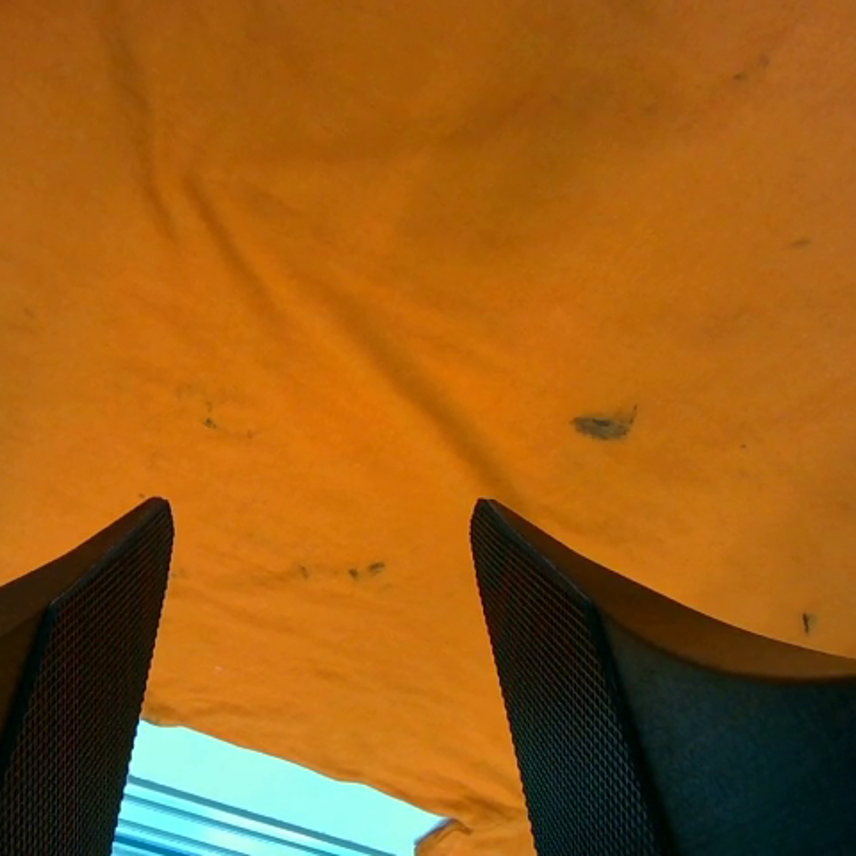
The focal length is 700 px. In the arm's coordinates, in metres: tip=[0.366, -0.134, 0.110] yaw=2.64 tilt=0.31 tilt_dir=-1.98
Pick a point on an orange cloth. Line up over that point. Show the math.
Orange cloth: at (304, 271)
Going straight down, the gripper lands at: (330, 329)
Offset right in the image ≈ -0.009 m
Offset up in the image ≈ 0.020 m
Image right, in the arm's axes = (cos(yaw), sin(yaw)) = (cos(2.64), sin(2.64)) = (-0.877, 0.481)
Image up, in the arm's axes = (-sin(yaw), cos(yaw)) = (-0.481, -0.877)
Move = offset right × image right + offset up × image up = -0.009 × (-0.877, 0.481) + 0.020 × (-0.481, -0.877) = (-0.002, -0.022) m
Goal = tip + move = (0.366, -0.134) + (-0.002, -0.022) = (0.364, -0.156) m
Distance to move = √((-0.002)² + (-0.022)²) = 0.022 m
Lined up already (within 0.02 m)? 0.022 ≥ 0.02, so no
